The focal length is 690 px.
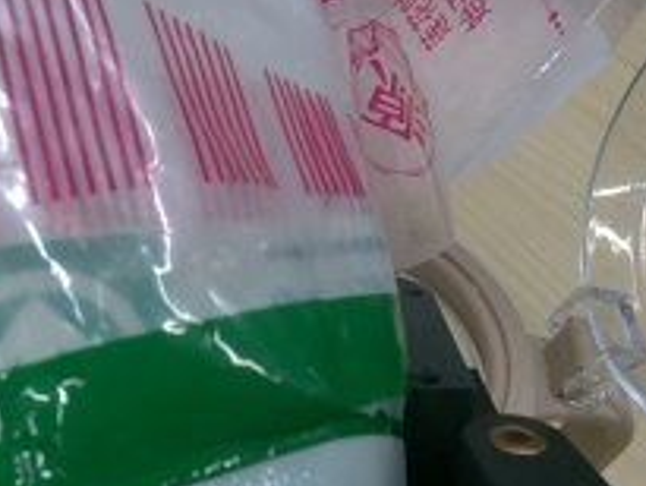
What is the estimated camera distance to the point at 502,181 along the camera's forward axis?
0.327 m

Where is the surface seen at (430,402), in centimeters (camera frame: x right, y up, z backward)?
(1.3, -1.9, -8.0)

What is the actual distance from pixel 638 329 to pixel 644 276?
1.2 cm

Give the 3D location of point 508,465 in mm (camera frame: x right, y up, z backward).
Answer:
(18, -22, -66)

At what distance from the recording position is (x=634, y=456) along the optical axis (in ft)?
0.781

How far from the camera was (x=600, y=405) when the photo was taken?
0.460 feet

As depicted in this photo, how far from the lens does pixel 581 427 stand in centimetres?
14.7

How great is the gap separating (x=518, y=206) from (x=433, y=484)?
0.257 m

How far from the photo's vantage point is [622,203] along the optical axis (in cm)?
13.8

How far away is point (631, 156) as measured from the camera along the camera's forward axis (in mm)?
137

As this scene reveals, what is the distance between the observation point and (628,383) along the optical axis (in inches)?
4.80

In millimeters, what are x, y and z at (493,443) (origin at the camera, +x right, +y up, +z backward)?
(18, -21, -70)

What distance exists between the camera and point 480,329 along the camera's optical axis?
5.77 inches

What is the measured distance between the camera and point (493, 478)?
6.4 cm
